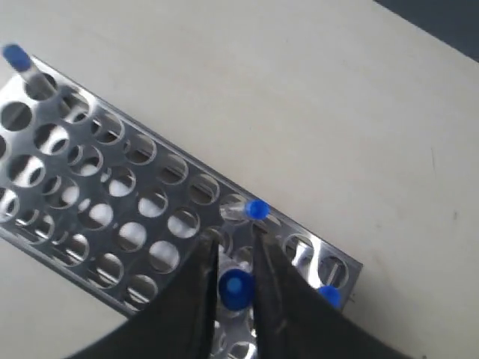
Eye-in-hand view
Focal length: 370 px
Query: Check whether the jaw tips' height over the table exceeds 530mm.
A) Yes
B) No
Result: B
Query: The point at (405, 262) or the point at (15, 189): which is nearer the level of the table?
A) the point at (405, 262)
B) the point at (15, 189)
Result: A
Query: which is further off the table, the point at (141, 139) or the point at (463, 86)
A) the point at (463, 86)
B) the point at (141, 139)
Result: B
